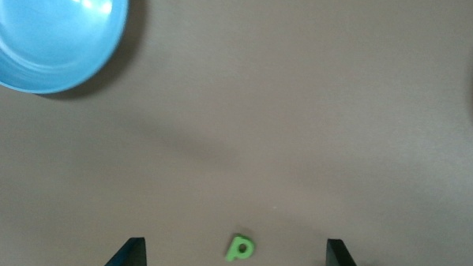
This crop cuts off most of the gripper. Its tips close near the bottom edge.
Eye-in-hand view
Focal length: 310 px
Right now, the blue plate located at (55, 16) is 31.8 cm from the gripper tips.
